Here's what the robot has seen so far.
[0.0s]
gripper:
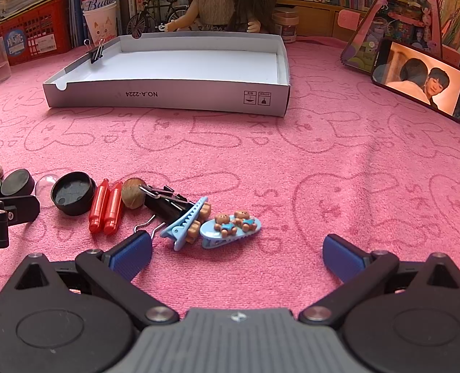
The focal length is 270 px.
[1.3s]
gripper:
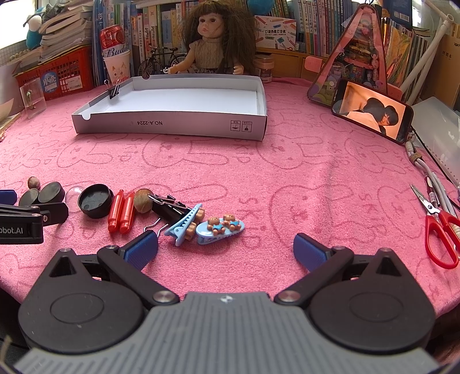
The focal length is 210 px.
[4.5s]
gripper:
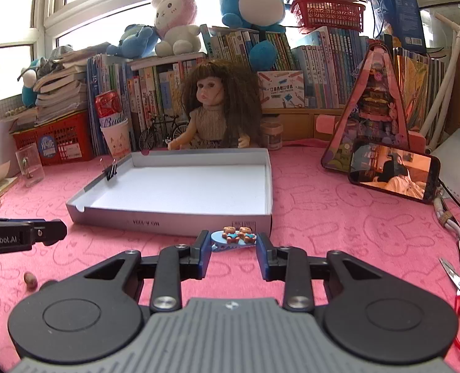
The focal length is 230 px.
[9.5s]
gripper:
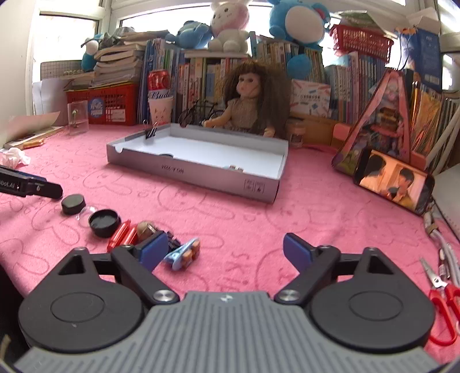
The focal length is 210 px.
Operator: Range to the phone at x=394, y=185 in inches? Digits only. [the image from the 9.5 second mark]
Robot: 12.2
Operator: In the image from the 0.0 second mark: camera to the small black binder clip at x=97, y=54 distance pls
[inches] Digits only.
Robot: 14.3
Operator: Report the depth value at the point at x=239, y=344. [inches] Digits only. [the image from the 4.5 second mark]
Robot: 1.7
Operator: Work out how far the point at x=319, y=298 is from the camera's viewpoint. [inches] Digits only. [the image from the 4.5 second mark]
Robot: 7.0
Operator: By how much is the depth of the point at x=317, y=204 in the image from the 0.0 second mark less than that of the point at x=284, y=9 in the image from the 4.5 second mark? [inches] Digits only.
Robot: 13.4
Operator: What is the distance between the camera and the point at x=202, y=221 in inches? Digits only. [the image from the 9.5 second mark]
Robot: 9.2
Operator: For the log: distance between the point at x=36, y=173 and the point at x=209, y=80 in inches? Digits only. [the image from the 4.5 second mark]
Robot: 20.8
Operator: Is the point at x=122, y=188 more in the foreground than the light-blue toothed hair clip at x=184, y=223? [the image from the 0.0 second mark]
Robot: Nope.
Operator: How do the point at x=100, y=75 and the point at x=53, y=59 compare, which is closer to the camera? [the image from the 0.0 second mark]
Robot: point at x=100, y=75
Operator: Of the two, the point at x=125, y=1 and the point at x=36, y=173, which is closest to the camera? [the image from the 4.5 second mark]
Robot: point at x=36, y=173
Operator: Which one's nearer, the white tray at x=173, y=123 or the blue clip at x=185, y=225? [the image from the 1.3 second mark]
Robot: blue clip
